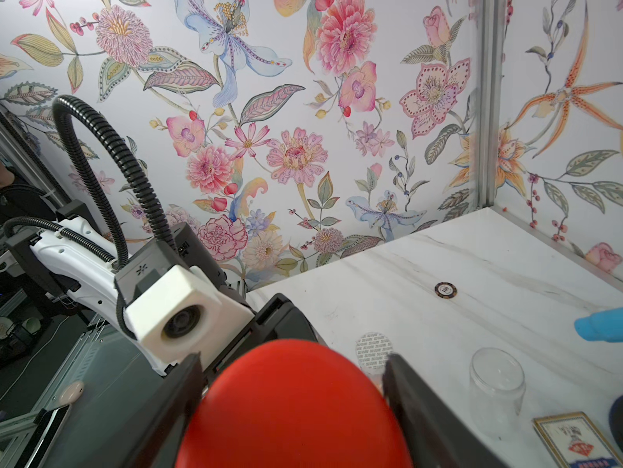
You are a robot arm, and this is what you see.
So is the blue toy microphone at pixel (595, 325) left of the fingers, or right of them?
right
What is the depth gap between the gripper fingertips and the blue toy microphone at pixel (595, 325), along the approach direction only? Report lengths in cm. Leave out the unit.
15.8
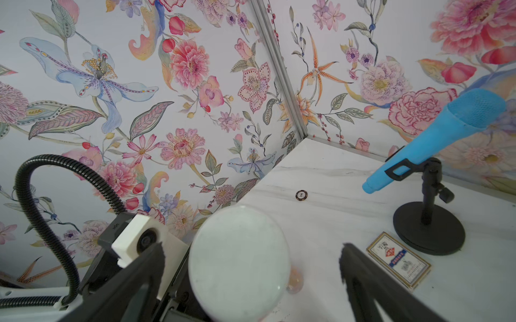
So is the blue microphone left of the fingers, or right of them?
right
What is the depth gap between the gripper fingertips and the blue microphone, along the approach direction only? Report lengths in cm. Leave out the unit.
16.6
